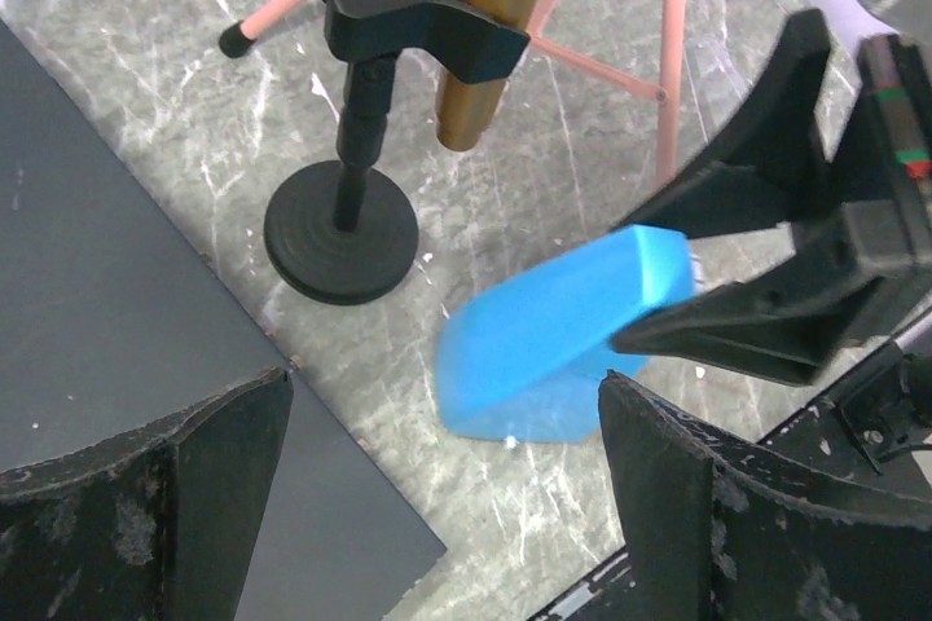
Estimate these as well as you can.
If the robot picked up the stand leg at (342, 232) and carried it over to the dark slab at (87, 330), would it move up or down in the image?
Down
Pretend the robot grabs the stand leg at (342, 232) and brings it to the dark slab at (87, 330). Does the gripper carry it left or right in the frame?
Left
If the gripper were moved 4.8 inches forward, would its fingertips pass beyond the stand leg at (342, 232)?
No
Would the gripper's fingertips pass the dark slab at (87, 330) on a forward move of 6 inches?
Yes
